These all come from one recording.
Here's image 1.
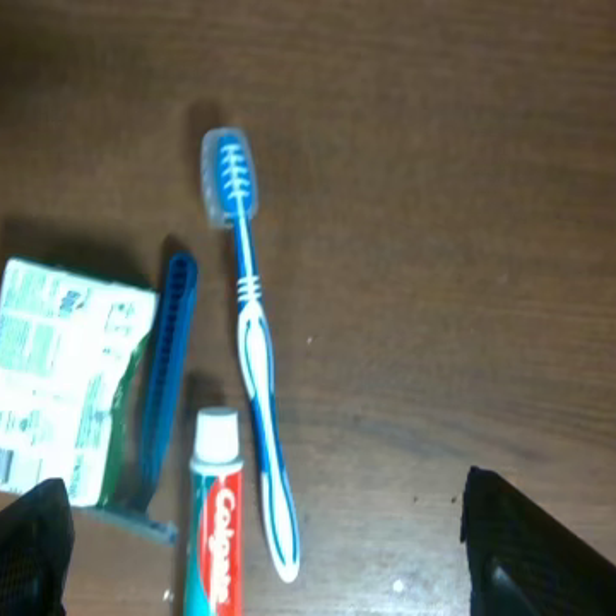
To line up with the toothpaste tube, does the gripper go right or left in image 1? left
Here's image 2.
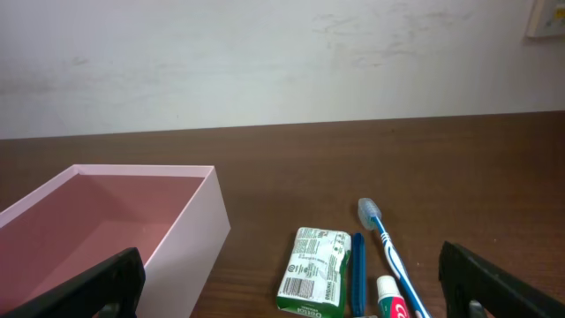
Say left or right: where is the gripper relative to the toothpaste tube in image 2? left
